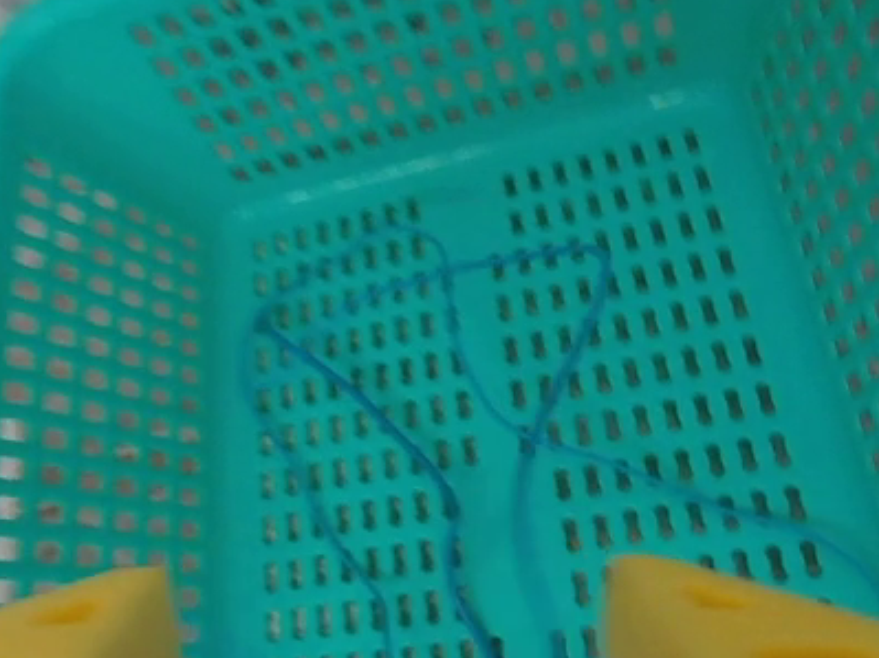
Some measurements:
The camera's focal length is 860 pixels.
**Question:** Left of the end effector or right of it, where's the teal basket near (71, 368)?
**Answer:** left

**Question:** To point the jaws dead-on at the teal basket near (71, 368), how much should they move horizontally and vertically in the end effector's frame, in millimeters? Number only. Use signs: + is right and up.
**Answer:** -93, -63

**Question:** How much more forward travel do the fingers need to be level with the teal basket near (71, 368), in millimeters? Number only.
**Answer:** 153

